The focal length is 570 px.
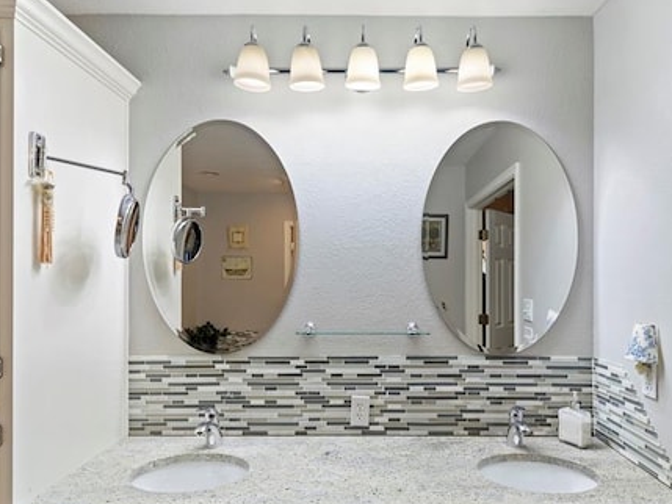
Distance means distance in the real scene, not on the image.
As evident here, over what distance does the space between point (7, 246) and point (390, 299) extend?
1206 mm

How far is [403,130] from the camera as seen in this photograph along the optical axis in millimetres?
2091

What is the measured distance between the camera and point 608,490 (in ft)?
4.97

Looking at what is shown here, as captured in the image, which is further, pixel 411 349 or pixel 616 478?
pixel 411 349

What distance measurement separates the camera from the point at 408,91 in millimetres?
2096

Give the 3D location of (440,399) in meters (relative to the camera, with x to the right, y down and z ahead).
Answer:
(0.38, 0.54, 2.05)

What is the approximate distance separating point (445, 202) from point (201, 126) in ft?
3.04

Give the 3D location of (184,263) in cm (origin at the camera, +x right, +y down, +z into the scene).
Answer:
(-54, 4, 208)

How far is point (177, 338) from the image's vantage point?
209cm

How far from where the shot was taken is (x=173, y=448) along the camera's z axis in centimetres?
193

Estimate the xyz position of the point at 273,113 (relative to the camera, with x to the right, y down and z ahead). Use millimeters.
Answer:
(-224, -499, 2109)

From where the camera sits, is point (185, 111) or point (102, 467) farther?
point (185, 111)

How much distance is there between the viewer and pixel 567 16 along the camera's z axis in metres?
2.08

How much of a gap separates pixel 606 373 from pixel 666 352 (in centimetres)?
41

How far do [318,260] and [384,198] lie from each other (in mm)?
329

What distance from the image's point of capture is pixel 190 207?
211 centimetres

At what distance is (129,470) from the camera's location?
1717 millimetres

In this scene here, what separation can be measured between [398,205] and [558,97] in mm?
700

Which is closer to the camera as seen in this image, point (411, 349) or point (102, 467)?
point (102, 467)

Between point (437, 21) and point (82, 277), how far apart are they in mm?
1505

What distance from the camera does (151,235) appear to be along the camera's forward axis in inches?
83.4
